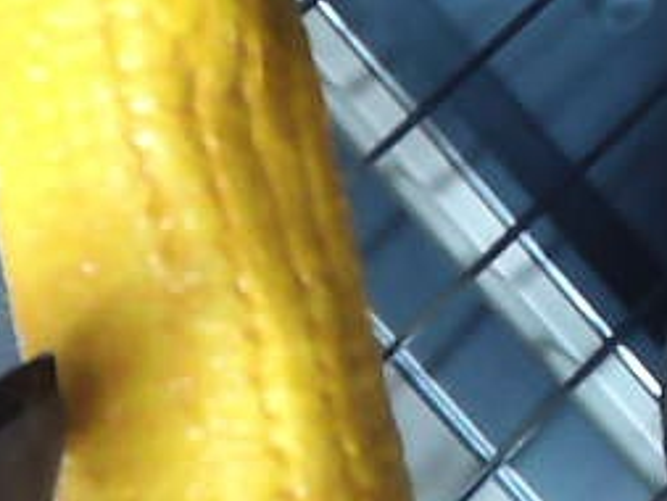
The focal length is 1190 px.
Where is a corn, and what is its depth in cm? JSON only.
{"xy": [180, 328], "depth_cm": 11.7}
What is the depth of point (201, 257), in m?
0.117
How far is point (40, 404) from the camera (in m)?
0.107
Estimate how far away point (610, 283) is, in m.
0.267
